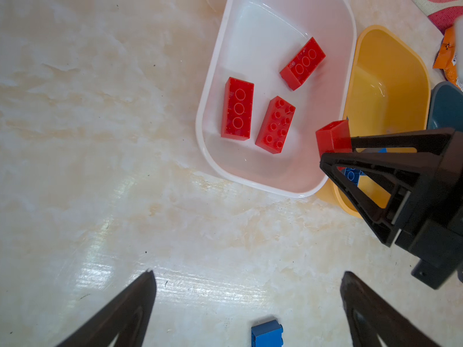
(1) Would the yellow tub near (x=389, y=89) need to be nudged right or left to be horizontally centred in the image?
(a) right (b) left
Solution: b
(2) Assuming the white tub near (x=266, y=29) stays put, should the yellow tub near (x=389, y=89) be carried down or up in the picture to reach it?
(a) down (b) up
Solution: b
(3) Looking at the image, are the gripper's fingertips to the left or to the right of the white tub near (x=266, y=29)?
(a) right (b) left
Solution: b
